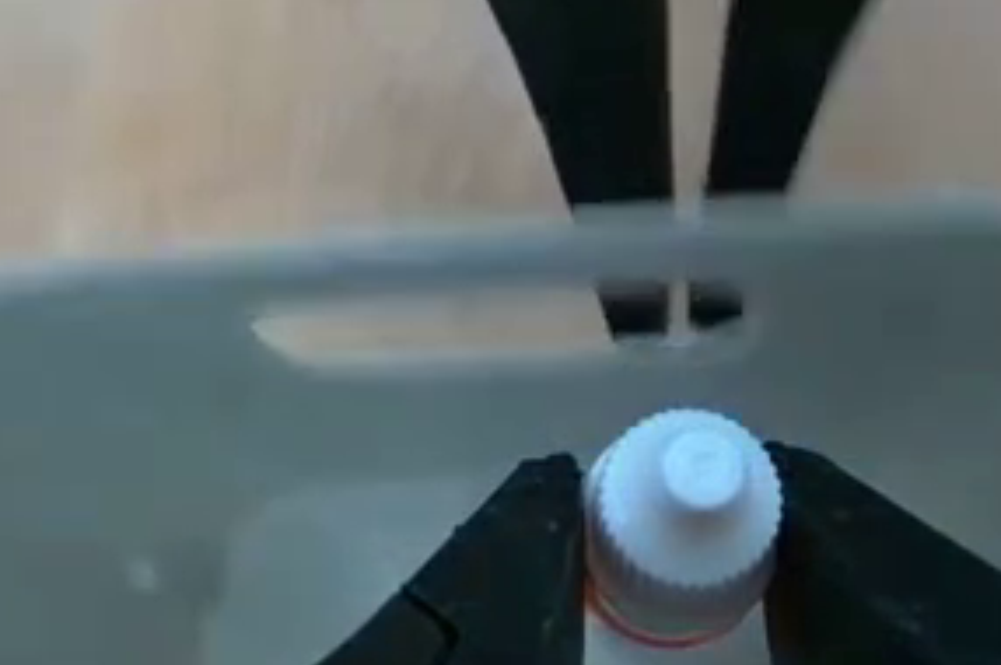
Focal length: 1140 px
Input: Please report the distance between the lens and the white cap at (680, 484).
[1] 4.8 centimetres
[2] 8.2 centimetres
[3] 14.2 centimetres
[4] 24.6 centimetres
Output: 2
Input: For my lab report, what is the width of the white cap at (680, 484) (cm)?
Output: 1.4 centimetres
